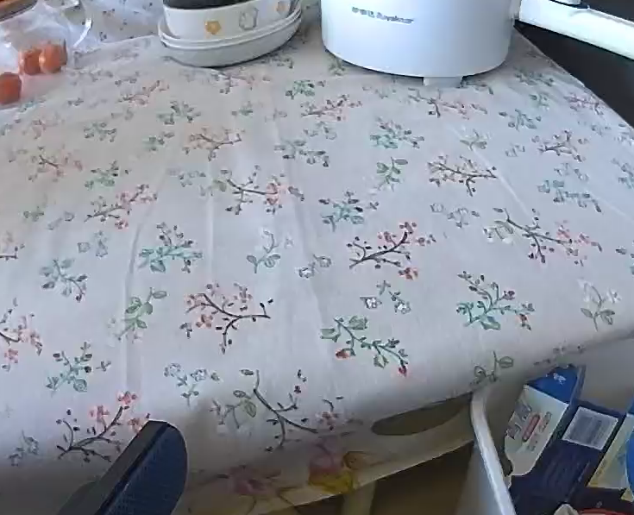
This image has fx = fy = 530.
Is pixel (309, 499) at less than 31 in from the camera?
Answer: yes
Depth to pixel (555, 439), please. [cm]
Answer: 35
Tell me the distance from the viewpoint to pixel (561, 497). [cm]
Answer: 36
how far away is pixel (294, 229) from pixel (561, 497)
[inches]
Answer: 12
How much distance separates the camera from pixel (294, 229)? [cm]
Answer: 36
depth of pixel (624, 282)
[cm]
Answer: 31
